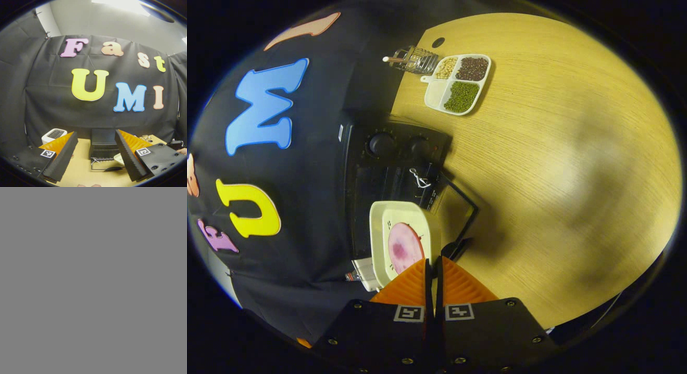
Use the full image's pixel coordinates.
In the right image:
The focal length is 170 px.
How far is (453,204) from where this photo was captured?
0.31 metres

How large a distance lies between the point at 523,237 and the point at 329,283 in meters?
1.06

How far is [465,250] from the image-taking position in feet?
1.03

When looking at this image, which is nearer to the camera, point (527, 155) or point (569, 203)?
point (569, 203)

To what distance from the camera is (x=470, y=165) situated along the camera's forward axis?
0.29 metres

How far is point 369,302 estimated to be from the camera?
0.06 meters

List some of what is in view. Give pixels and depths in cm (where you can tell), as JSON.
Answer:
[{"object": "small wire holder", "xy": [414, 60]}, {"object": "wooden table", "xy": [566, 156], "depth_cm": 15.9}, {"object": "cream square dish", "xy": [388, 218], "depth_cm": 21.9}, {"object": "oven", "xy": [392, 156], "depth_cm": 25.7}]

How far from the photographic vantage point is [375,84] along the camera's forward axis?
1.384ft

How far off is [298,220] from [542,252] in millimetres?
818

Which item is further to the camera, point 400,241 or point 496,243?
point 496,243

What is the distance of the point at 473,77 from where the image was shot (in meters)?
0.23

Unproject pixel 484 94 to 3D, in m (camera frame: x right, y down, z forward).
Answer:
(0.082, -0.183, 0.240)

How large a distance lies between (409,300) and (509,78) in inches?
12.80

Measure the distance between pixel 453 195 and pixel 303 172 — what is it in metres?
0.55

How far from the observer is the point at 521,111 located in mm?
196

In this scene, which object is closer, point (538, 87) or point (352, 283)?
point (538, 87)

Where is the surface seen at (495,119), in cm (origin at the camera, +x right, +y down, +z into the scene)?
(9.2, -12.1, 23.5)

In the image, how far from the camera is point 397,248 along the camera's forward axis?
0.19 meters
